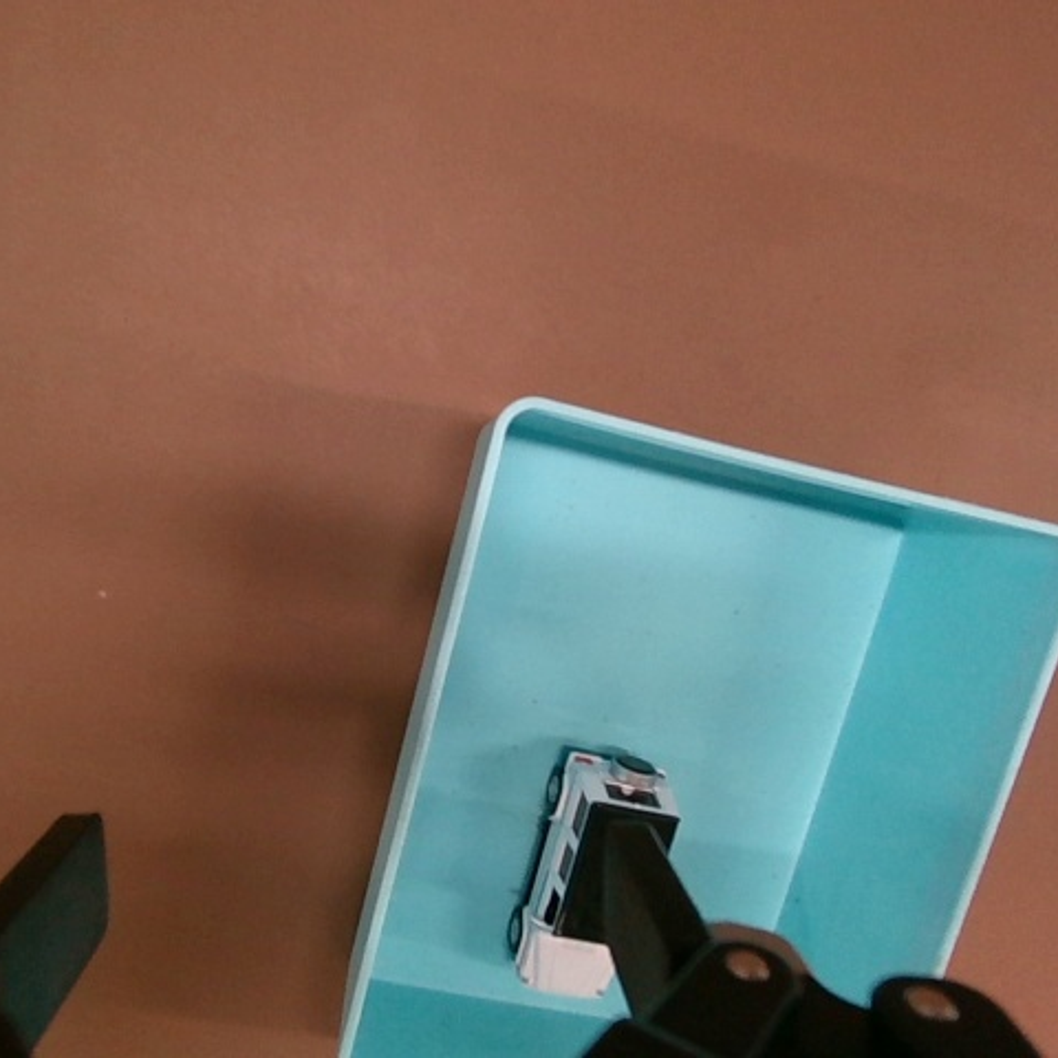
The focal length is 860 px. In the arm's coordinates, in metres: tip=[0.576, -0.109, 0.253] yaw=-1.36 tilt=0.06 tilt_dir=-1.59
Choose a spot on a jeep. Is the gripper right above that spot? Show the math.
Jeep: at (571, 884)
Spot straight below the gripper: (361, 587)
Gap right in the picture ≈ 0.094 m
Gap up in the picture ≈ -0.133 m
Picture right, in the arm's axes = (cos(yaw), sin(yaw)) = (cos(-1.36), sin(-1.36)) = (0.209, -0.978)
Picture up, in the arm's axes = (-sin(yaw), cos(yaw)) = (0.978, 0.209)
Move = gap right × picture right + gap up × picture up = 0.094 × (0.209, -0.978) + (-0.133) × (0.978, 0.209) = (-0.110, -0.120) m
New position = tip + move = (0.576, -0.109) + (-0.110, -0.120) = (0.466, -0.229) m
Length of the move = √((-0.110)² + (-0.120)²) = 0.163 m
Lined up (within 0.02 m)? 0.163 ≥ 0.02, so no
